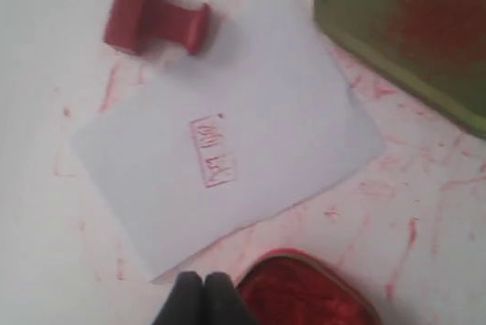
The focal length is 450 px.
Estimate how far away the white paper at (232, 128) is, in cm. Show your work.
Real size ≈ 14.8 cm
Opposite edges: (109, 202), (335, 68)
Size in pixels = √((335 - 109)² + (202 - 68)²) = 263 px
Depth = focal length × real size / size in pixels = 450 × 14.8 / 263 = 25.3 cm
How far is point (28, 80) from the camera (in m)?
0.281
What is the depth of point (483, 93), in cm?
22.7
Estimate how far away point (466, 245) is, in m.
0.236
